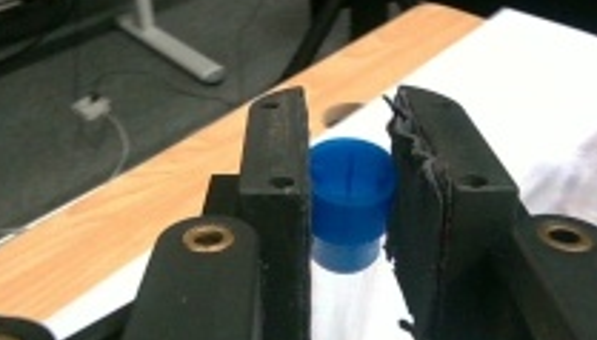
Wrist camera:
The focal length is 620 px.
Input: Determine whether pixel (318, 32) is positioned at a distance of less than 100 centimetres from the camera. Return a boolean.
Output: False
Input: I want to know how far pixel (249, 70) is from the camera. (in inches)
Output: 69.1 inches
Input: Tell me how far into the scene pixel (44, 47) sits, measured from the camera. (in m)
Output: 1.887 metres
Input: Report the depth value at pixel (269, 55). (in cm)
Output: 181.8 centimetres
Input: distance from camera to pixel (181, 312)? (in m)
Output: 0.060 metres
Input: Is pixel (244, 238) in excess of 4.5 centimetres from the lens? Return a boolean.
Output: True
